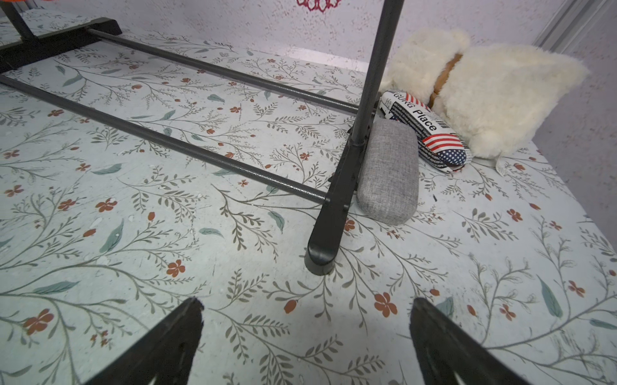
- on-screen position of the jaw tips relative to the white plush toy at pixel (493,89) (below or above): below
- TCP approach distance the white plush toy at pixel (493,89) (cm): 23.5
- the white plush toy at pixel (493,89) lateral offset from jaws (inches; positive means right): +9.2
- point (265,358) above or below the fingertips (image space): below
